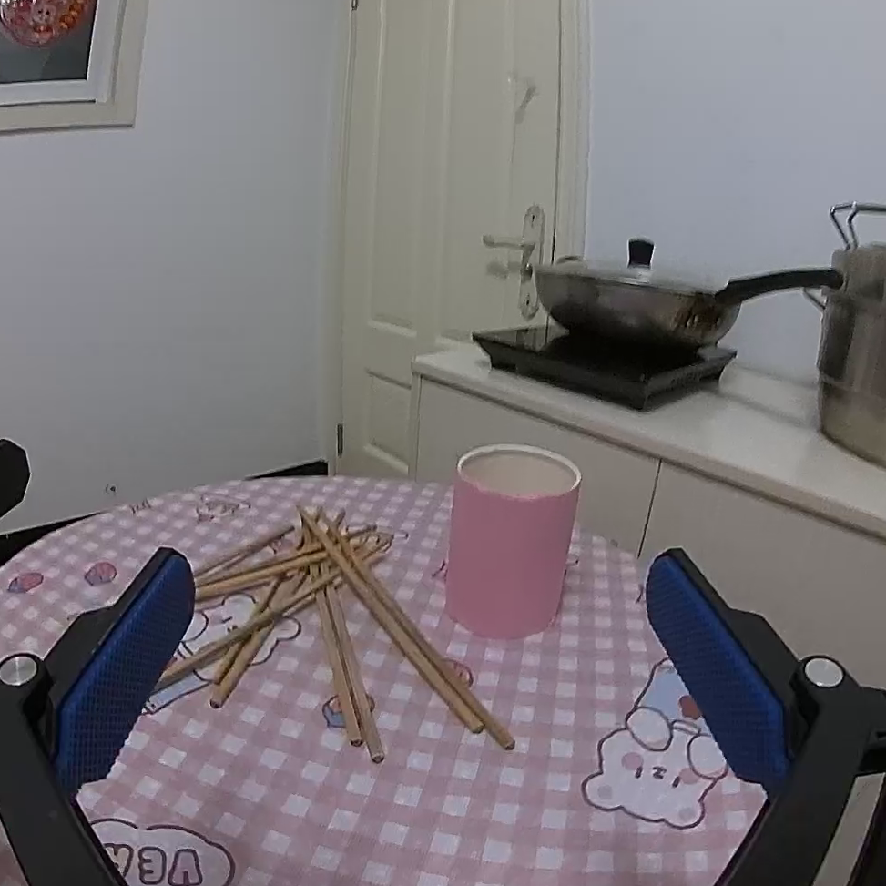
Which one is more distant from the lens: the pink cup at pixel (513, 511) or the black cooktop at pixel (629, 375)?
black cooktop
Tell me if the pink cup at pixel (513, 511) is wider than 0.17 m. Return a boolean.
false
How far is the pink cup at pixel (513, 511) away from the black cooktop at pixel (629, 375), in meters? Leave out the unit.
0.379
